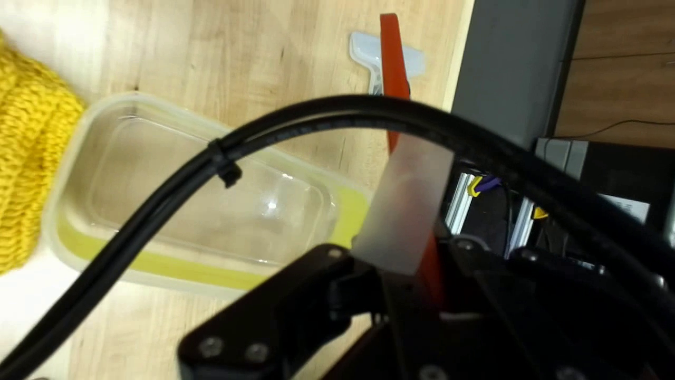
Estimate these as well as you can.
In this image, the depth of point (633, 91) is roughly 89 inches.
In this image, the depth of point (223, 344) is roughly 3 inches.
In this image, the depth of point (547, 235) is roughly 39 inches.
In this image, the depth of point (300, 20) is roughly 14 inches.
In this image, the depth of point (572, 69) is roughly 103 inches.
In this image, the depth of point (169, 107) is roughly 11 inches.
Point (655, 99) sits 85 inches from the camera.
